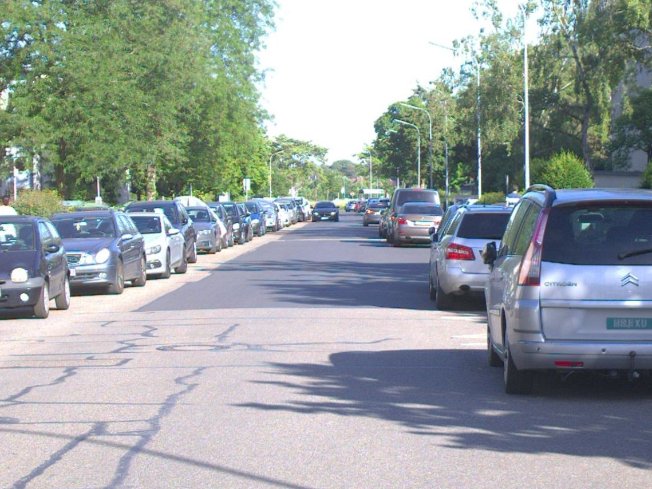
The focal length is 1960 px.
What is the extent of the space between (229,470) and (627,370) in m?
4.70

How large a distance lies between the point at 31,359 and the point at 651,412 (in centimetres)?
742

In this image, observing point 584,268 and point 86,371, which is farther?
point 86,371

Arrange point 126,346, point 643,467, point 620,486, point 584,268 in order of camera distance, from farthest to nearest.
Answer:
point 126,346, point 584,268, point 643,467, point 620,486

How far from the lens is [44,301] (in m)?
27.1

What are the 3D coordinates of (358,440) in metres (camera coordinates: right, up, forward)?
(0.20, -1.22, 12.35)

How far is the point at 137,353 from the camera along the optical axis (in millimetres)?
19966

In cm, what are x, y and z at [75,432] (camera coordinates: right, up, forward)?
(-164, -122, 1286)

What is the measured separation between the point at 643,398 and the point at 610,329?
0.87 meters

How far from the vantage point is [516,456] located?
456 inches

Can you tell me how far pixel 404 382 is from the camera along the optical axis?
16.4 m

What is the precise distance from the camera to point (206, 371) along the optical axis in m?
17.4

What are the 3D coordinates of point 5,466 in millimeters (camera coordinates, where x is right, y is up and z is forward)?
(-1819, -1253, 11108)

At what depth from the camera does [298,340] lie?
2132 cm

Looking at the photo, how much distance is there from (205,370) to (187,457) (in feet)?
20.6

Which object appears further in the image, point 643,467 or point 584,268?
point 584,268

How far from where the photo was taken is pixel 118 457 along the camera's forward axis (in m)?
11.4

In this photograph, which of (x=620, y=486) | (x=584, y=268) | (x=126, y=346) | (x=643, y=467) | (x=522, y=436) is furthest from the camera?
(x=126, y=346)

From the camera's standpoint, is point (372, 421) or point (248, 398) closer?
point (372, 421)

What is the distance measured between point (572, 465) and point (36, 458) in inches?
123

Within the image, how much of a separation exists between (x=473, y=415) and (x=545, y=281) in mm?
1520

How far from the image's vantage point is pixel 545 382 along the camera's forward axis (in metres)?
15.3

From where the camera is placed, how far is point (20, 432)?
12.8m
